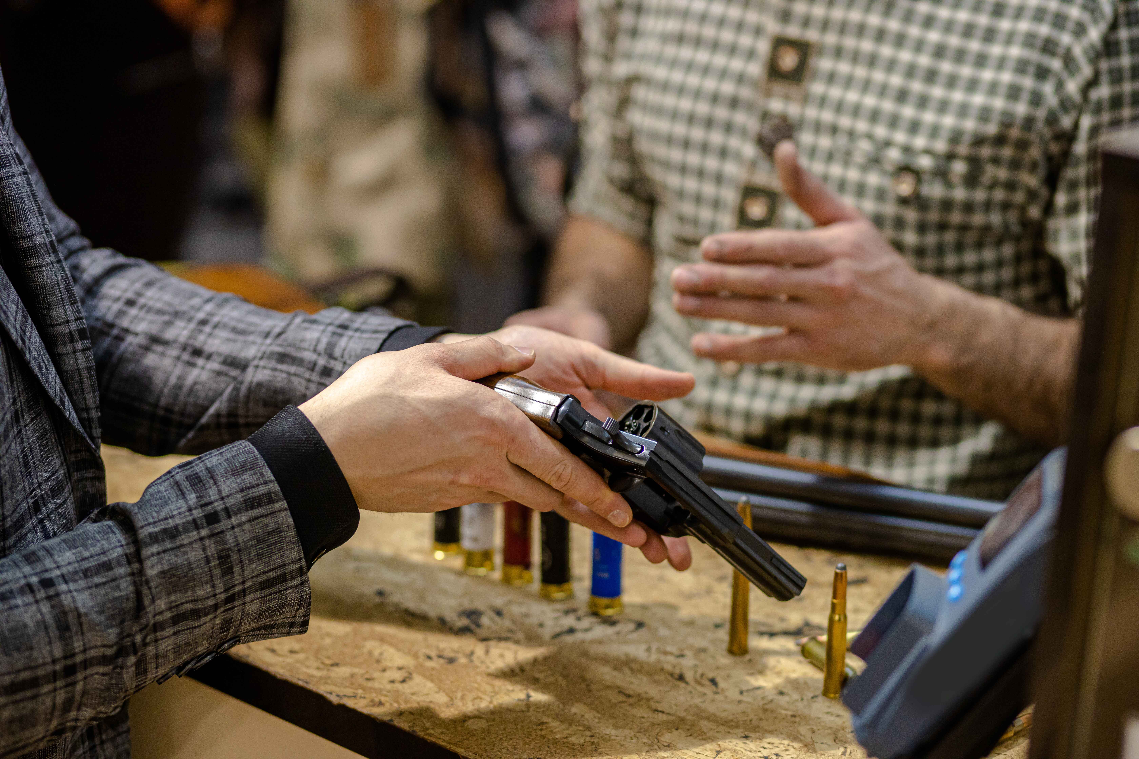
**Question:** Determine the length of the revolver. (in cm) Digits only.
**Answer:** 22.7

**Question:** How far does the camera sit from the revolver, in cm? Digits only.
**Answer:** 84.5

